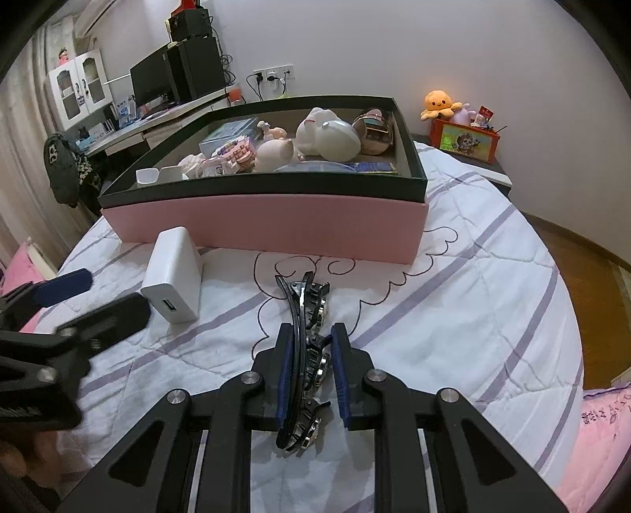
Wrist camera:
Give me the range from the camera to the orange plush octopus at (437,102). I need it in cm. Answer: 77.1 cm
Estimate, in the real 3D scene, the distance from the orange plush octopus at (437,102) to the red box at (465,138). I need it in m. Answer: 0.203 m
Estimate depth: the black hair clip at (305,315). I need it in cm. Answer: 12.4 cm
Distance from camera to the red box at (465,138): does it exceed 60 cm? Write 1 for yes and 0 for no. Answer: 1
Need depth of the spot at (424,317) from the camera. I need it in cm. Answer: 11.9 cm
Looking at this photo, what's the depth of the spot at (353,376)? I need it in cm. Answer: 7.8 cm
